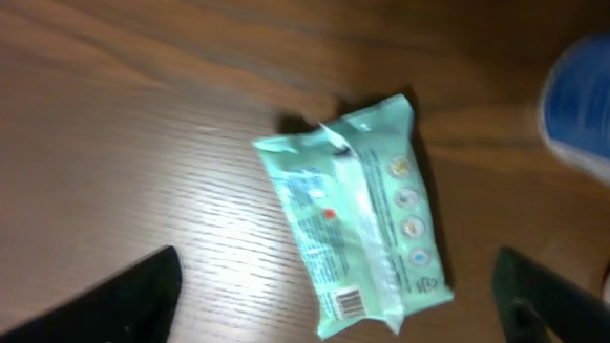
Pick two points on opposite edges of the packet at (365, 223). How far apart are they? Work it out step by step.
Real span ≈ 7.1 cm
Endpoints: (297, 246), (427, 204)
Span in the image = √((427 - 297)² + (246 - 204)²) = 137 px
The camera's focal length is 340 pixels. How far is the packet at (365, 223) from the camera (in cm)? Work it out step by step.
Depth = focal length · real span / span in the image = 340 · 7.1 / 137 = 17.6 cm
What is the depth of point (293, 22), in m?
0.181
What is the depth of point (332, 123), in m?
0.184
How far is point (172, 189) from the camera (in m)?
0.205
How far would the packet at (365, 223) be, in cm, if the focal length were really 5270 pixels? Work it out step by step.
Depth = focal length · real span / span in the image = 5270 · 7.1 / 137 = 273.1 cm
